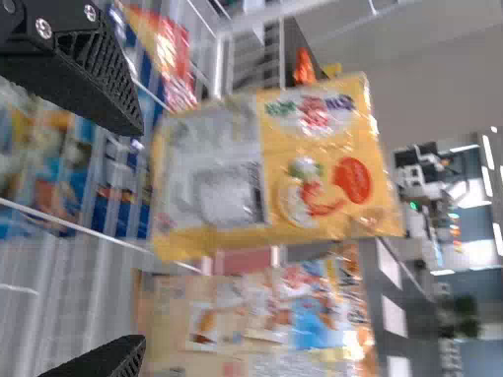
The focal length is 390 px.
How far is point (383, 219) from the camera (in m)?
0.356
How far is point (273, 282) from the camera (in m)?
0.325
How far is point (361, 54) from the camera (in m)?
1.819
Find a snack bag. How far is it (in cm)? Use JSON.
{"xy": [266, 167], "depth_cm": 35.4}
